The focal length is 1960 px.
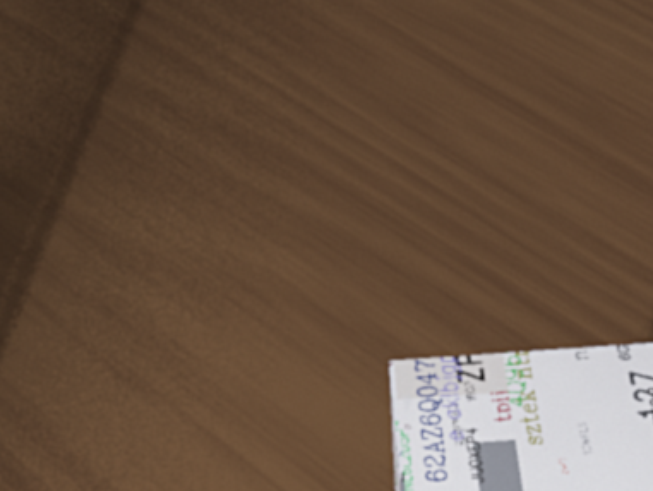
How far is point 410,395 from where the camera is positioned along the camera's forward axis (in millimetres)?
395

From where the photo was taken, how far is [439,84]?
74.9 centimetres

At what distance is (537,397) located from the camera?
1.290 ft

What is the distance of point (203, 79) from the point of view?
0.759m

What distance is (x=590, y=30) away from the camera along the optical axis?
2.528ft
